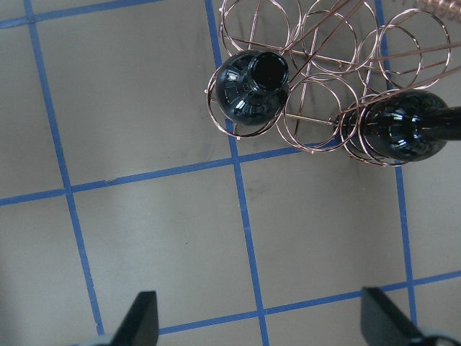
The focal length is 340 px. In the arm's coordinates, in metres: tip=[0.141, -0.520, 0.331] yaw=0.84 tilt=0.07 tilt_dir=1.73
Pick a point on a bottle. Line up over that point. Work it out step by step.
Bottle: at (252, 81)
Going straight down, the gripper lands at: (230, 200)
Gap right in the picture ≈ 0.006 m
Gap up in the picture ≈ 0.116 m
Picture right, in the arm's axes = (cos(yaw), sin(yaw)) = (cos(0.84), sin(0.84)) = (0.667, 0.745)
Picture up, in the arm's axes = (-sin(yaw), cos(yaw)) = (-0.745, 0.667)
Move = gap right * picture right + gap up * picture up = 0.006 * (0.667, 0.745) + 0.116 * (-0.745, 0.667) = (-0.082, 0.082) m
Goal = tip + move = (0.141, -0.520) + (-0.082, 0.082) = (0.059, -0.438) m
Length of the move = sqrt((-0.082)^2 + 0.082^2) = 0.116 m
Lined up to begin with (within 0.02 m)? 0.116 >= 0.02, so no
